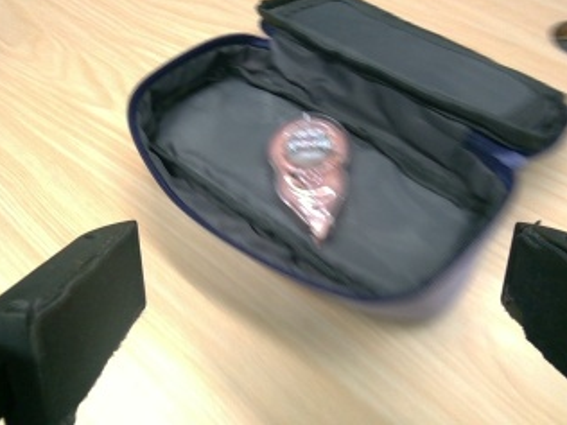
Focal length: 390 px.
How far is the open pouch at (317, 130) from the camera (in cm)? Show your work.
Actual size ≈ 21.3 cm
Endpoints: (174, 59), (491, 218)
Size in the image = √((491 - 174)² + (218 - 59)²) = 355 px
Distance from the camera = focal length × actual size / size in the image = 390 × 21.3 / 355 = 23.4 cm
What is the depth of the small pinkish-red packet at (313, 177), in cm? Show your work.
Actual size ≈ 4.1 cm
Endpoints: (275, 177), (345, 177)
Size in the image = 345 - 275 = 70 px
Distance from the camera = focal length × actual size / size in the image = 390 × 4.1 / 70 = 22.8 cm
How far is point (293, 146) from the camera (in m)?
0.24
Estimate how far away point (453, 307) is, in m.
0.21
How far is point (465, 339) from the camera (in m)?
0.20
